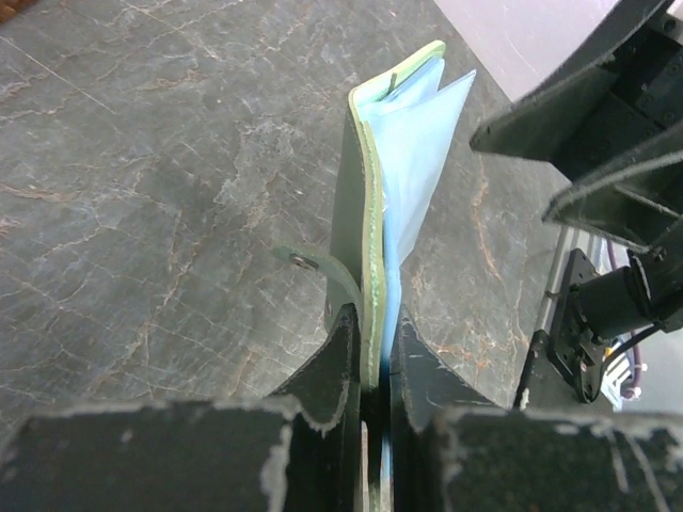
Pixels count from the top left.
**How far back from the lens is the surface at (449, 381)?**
roughly 8 centimeters

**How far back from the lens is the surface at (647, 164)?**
roughly 18 centimeters

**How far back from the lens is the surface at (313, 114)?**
roughly 35 centimeters

